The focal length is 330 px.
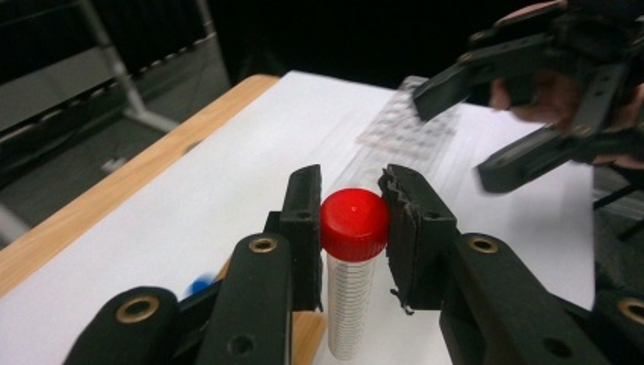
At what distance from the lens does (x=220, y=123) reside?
569mm

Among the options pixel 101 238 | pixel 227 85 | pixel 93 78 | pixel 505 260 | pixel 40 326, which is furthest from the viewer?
pixel 227 85

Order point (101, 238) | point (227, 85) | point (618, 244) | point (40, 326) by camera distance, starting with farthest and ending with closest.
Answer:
point (227, 85) → point (618, 244) → point (101, 238) → point (40, 326)

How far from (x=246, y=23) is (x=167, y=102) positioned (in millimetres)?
727

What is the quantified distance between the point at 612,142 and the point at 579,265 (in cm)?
21.7

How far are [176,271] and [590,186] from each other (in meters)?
0.470

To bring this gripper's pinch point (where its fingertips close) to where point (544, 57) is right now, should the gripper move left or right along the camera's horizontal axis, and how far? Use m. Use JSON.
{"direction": "right", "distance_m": 0.124}

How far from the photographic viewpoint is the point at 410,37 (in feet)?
3.337

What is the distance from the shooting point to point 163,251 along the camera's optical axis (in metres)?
0.355

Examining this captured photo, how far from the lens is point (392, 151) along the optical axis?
352 mm

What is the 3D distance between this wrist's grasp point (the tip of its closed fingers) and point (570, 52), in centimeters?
17.5

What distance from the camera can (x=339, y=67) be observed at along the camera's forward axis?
1.300m

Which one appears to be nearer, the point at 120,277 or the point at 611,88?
the point at 611,88

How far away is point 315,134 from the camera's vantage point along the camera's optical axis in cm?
49.1

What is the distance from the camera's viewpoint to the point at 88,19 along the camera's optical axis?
1391 mm

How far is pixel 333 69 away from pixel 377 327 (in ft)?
3.936

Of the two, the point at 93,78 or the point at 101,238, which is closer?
the point at 101,238

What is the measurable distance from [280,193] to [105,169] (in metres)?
1.365

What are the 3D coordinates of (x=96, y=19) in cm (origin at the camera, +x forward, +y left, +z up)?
(141.3, 97.2, 70.7)

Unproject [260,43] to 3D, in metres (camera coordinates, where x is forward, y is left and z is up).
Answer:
(1.497, 0.275, 0.633)

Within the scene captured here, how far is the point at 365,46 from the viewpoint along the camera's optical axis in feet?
3.785

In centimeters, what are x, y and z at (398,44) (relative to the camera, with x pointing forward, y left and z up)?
(106.0, -25.2, 44.4)

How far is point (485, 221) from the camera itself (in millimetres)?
355

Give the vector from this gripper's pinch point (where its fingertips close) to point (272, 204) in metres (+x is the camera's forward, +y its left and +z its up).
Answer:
(0.282, 0.068, -0.020)

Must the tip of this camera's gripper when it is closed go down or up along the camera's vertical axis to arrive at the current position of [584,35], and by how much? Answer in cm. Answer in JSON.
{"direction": "up", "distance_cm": 8.9}

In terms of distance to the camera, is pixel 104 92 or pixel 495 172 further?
pixel 104 92

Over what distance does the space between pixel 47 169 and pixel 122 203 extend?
1419mm
